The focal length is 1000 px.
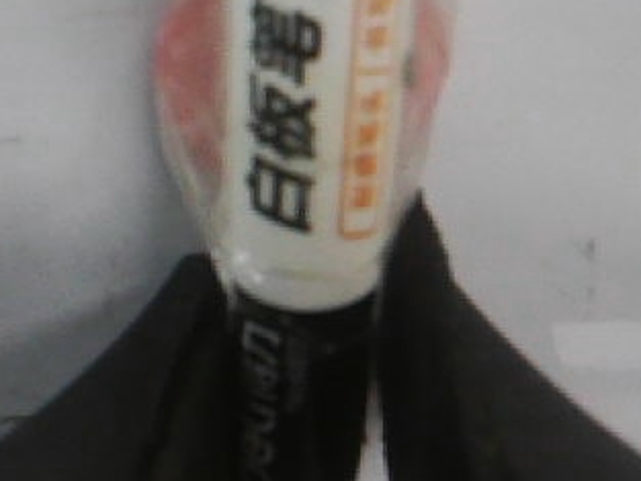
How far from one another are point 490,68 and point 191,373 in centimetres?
5.2

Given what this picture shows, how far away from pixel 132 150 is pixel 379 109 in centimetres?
3.5

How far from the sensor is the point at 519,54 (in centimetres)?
11.9

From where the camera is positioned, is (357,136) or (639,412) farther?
(639,412)

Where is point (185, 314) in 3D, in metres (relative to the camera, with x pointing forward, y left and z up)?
(0.106, 0.014, -0.008)

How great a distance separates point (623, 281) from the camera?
13.6 cm

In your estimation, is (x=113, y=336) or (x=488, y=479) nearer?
(x=488, y=479)

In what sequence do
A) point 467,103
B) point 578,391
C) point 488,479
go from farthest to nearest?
point 578,391, point 467,103, point 488,479

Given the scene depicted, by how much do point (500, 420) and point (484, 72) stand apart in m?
0.049

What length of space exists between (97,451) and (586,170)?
7.4cm

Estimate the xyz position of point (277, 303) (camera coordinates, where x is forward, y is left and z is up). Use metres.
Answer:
(0.106, 0.004, -0.006)

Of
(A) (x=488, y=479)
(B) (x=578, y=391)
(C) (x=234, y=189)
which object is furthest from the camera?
(B) (x=578, y=391)

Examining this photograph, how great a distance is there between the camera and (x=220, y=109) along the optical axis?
9.8cm

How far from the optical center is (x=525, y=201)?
129mm

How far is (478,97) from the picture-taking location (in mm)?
121

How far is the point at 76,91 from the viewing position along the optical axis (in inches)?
4.46

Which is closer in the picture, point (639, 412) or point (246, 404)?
point (246, 404)

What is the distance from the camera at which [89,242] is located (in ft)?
0.405

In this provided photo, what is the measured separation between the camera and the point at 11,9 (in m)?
0.108

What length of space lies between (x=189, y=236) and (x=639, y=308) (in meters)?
0.061

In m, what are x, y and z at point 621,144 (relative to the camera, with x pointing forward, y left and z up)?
(0.126, -0.038, 0.012)

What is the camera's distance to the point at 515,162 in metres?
0.126
